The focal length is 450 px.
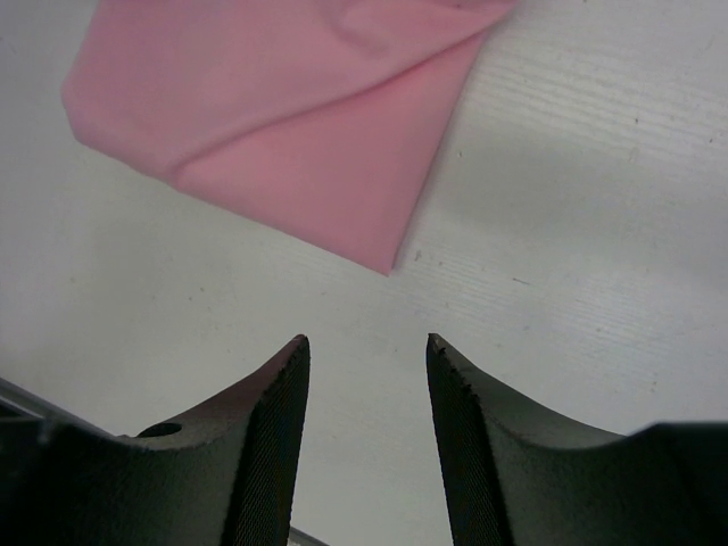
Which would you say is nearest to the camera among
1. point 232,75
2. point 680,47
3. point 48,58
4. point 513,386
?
point 680,47

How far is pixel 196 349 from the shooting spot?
35.9cm

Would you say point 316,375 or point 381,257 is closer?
point 381,257

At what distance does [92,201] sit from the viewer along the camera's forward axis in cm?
35.0

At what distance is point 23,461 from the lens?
0.032 metres

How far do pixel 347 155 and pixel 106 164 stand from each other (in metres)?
0.197

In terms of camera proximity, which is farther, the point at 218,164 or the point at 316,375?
the point at 316,375

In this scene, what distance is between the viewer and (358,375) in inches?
12.53

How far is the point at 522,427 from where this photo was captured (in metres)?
0.076

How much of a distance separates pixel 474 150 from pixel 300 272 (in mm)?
139

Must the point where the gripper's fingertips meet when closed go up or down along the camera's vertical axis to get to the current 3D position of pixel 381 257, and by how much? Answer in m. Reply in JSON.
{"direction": "up", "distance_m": 0.032}

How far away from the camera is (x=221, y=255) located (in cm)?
32.5

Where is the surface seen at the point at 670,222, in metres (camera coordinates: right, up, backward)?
(0.155, 0.030, -0.231)

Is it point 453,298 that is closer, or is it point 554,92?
point 554,92

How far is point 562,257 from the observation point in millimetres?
253

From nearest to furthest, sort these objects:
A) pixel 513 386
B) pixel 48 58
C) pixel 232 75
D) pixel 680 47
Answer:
pixel 680 47
pixel 232 75
pixel 513 386
pixel 48 58

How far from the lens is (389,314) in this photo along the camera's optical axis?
297mm

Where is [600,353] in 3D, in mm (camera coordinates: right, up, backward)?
(134, -43, -262)

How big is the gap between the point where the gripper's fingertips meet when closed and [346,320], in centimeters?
16.0

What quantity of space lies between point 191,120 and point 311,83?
77 millimetres

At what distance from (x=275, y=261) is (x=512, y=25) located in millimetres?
201

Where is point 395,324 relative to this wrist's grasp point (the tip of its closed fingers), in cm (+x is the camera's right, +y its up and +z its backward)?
(1.6, -1.2, -14.8)

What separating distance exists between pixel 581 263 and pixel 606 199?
37mm

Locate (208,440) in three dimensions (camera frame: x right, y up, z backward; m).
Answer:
(-0.024, -0.023, -0.064)

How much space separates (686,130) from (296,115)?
208 millimetres

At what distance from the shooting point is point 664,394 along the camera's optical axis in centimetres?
25.7

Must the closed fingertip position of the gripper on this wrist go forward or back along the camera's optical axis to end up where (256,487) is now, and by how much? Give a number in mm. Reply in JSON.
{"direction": "back", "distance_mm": 71}
